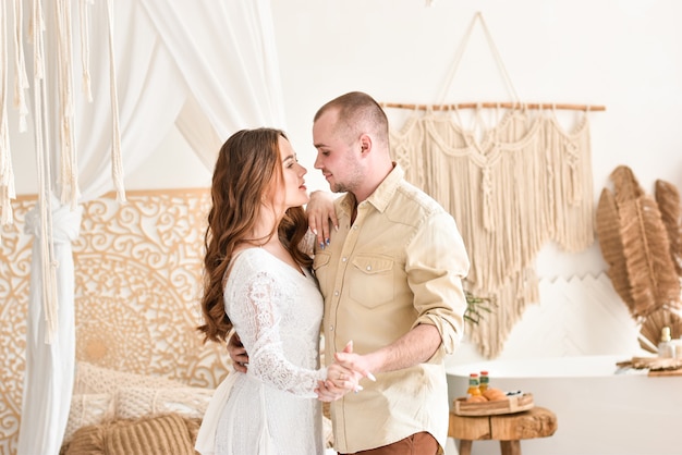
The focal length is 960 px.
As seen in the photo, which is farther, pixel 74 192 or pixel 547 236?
pixel 547 236

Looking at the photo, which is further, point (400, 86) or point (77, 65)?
point (400, 86)

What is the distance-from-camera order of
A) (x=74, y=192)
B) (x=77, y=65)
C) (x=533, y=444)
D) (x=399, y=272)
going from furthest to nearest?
(x=533, y=444) > (x=77, y=65) > (x=399, y=272) > (x=74, y=192)

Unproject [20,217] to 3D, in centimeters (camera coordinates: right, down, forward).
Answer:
(-175, -6, 522)

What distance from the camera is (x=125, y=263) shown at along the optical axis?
5234 millimetres

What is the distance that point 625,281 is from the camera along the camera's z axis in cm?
563

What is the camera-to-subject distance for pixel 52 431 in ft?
11.8

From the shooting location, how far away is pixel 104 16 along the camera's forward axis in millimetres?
3967

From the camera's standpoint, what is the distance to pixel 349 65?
5566mm

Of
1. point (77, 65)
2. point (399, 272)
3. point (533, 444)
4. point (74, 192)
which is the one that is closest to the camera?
point (74, 192)

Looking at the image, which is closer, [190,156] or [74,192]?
[74,192]

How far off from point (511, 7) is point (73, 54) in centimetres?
286

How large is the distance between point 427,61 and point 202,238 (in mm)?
1683

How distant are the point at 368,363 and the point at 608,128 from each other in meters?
4.07

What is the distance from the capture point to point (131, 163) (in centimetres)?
408

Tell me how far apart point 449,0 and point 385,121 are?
10.5ft

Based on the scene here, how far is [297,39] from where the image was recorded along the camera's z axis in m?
5.54

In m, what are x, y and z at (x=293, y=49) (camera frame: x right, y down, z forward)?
(-0.27, -1.03, 5.54)

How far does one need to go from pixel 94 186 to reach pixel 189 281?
133cm

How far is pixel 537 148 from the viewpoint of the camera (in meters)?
5.68

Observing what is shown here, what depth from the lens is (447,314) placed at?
2.37 meters

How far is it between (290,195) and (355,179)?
0.60 feet

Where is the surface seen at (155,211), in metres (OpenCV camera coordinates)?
(-1.03, -0.09, 5.28)
